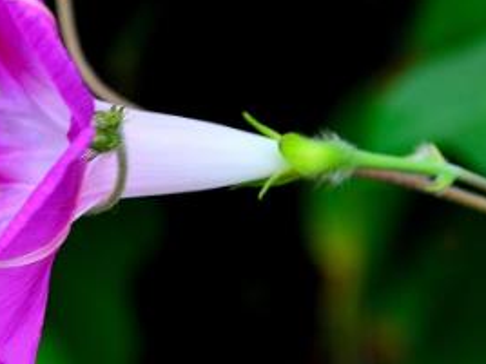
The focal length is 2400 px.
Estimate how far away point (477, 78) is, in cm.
36.7
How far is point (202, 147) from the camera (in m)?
0.254
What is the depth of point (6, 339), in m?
0.244
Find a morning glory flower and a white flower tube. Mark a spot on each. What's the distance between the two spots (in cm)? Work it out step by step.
Morning glory flower: at (9, 156), depth: about 26.4 cm
White flower tube: at (180, 156), depth: about 25.5 cm
Difference in the image plane: about 1.9 cm
Depth difference = 26.4 - 25.5 = 0.9 cm
Distance = sqrt(difference in the image plane^2 + depth difference^2) = sqrt(1.9^2 + 0.9^2) = 2.1 cm
